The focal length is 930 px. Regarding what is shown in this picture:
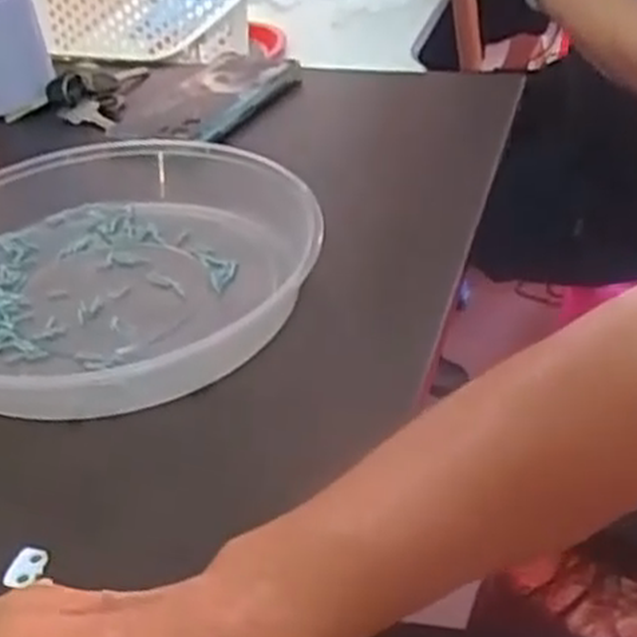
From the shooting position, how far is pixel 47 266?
542mm

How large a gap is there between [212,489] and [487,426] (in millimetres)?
184

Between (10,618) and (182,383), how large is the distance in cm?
19.3

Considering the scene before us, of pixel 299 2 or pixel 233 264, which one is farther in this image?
pixel 299 2

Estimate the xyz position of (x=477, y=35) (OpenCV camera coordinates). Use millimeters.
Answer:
(284, -509, 1711)

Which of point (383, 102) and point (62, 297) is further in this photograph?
point (383, 102)

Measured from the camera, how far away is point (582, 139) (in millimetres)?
1031

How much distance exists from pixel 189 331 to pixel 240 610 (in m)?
0.24

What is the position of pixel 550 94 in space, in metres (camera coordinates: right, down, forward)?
(0.254, -0.245, 1.044)

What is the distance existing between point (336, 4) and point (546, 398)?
3.474 feet

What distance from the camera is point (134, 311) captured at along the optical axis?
0.50 metres

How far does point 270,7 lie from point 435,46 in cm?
24.2

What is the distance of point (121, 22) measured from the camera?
106.6 centimetres

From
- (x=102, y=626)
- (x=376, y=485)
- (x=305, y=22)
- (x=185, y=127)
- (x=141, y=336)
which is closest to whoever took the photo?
(x=102, y=626)

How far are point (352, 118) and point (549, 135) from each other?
0.40 meters

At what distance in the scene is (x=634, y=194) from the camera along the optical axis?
3.343ft

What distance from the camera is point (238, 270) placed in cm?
52.3

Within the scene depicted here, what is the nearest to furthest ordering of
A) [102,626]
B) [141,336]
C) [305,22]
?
[102,626] → [141,336] → [305,22]

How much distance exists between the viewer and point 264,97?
0.71 meters

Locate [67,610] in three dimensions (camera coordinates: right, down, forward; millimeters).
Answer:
(-71, 83, 256)

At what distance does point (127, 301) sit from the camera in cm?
50.5

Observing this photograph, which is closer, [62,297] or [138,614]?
[138,614]

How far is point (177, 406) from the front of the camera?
17.14 inches
